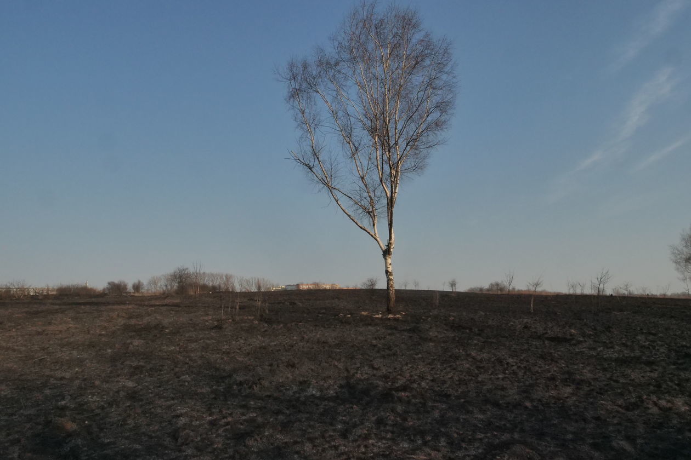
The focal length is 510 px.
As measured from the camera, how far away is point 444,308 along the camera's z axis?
15.8 m

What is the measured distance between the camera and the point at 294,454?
6.27 metres

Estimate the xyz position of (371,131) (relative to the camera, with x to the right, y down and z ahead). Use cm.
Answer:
(78, -296, 1535)

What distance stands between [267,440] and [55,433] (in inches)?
111

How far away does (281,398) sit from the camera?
27.0ft

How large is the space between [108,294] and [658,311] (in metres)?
21.0

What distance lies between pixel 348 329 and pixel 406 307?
13.1 feet

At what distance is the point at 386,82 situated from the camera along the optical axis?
15336 millimetres

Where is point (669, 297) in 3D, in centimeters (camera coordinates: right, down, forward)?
(1411, 295, 2227)

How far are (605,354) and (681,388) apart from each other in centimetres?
194

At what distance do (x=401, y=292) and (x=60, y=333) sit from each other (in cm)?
1412

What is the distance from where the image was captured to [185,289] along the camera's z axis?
2406 centimetres

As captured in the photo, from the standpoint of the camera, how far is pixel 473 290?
35.4 meters

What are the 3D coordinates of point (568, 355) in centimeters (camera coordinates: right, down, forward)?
(449, 253, 1028)

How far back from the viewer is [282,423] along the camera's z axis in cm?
721

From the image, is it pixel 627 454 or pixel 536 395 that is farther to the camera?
pixel 536 395

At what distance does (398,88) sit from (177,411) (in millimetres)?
11190

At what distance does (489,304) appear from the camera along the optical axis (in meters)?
16.8

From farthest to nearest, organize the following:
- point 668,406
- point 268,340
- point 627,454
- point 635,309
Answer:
1. point 635,309
2. point 268,340
3. point 668,406
4. point 627,454

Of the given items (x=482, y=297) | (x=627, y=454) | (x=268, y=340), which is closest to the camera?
(x=627, y=454)

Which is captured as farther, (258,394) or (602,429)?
(258,394)

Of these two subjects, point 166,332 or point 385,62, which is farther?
point 385,62

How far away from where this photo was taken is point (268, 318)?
1382 cm
